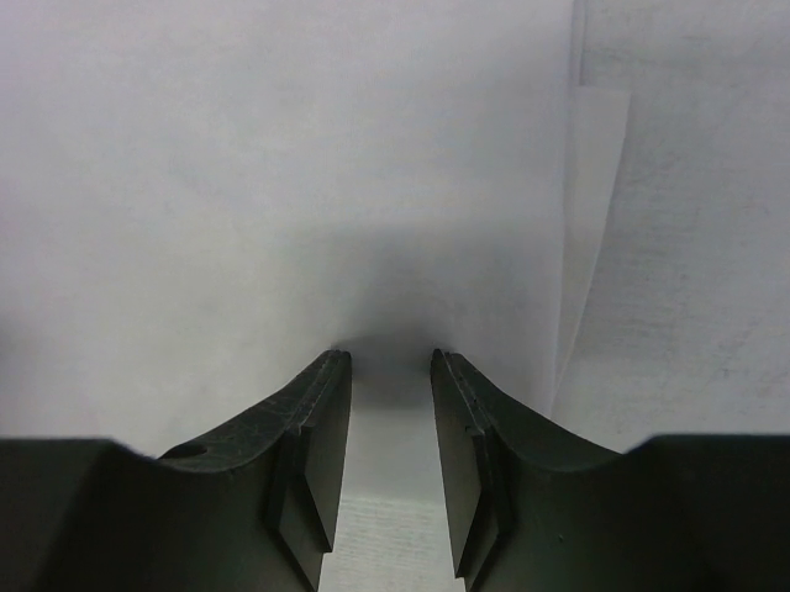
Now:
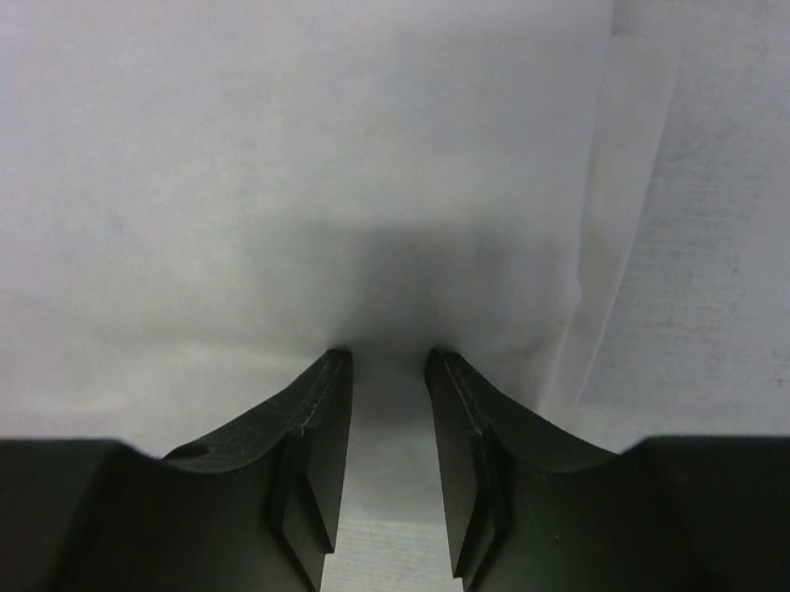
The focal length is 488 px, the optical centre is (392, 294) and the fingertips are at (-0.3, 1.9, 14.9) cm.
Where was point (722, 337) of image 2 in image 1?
[676, 332]
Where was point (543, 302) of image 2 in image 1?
[528, 301]
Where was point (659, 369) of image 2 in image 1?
[625, 359]
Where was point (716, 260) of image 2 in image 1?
[668, 267]
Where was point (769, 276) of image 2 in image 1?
[710, 281]
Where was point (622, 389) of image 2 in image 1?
[594, 376]
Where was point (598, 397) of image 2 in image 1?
[574, 384]
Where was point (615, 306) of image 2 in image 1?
[586, 305]
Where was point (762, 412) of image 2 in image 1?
[712, 397]
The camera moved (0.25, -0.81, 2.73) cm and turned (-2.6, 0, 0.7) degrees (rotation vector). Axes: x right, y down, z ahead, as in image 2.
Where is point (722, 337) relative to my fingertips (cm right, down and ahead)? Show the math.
Match in image 1: (676, 332)
Lens distortion: small
Without the rotation = (676, 332) rotated by (2.6, 0, -0.7) degrees = (676, 306)
Shift in x = 676 - 722 = -46 px
Pixels from centre = 676 - 392 = 284 px
Depth = (focal length * move right - pixels from centre * move ahead) / shift = (488 * 0.25 - 284 * 2.73) / (-46) = (122 - 775.32) / (-46) = -653.32 / (-46) = 14.2 cm
Right of the camera ≈ 9.8 cm
Down from the camera ≈ 1.3 cm
Offset = (right, down, depth) - fingertips = (9.8, 1.3, 14.2) - (-0.3, 1.9, 14.9) = (10.1, -0.6, -0.7) cm
Between the fingers? no
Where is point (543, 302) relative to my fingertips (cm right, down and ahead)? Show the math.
Match in image 1: (528, 301)
Lens distortion: small
Without the rotation = (528, 301) rotated by (2.6, 0, -0.7) degrees = (528, 277)
Shift in y = 277 - 302 = -25 px
Pixels from centre = 277 - 294 = -17 px
Depth = (focal length * move down - pixels from centre * move ahead) / shift = (488 * (-0.81) - (-17) * 2.73) / (-25) = (-395.28 - (-46.41)) / (-25) = -348.87 / (-25) = 14.0 cm
Right of the camera = (x - centre x) * depth / focal length = (543 - 392) * 14.0 / 488 = 4.3 cm
Down from the camera = (y - centre y) * depth / focal length = (302 - 294) * 14.0 / 488 = 0.2 cm
Offset = (right, down, depth) - fingertips = (4.3, 0.2, 14.0) - (-0.3, 1.9, 14.9) = (4.6, -1.7, -0.9) cm
Between the fingers? maybe
